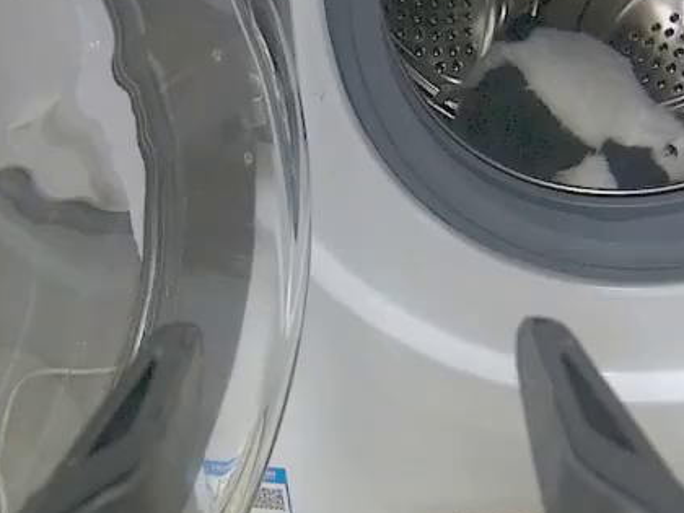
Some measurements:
Distance to pixel <396, 388> exceeds distance to pixel <390, 92> by how much (inches)? Just the number.
Answer: 3.7
Tell me the distance between the camera and pixel <339, 334>. Answer in inches. Just the number.
Answer: 19.9
If I drew a straight line from pixel <339, 334> to pixel <569, 192>, how long would it be (inches)? Just the number.
Answer: 7.3
Find the depth of pixel <381, 155>. Answer in inches. Just the number.
Answer: 17.8
Give an estimate of the distance between pixel <396, 388> and pixel <381, 155>. Answer in inches. Just the number.
Answer: 6.3
How far does pixel <390, 92> sit from pixel <626, 280> (inches)? Just the number.
Answer: 7.1
is the camera less than 8.3 inches away from pixel <626, 280>
Answer: No.
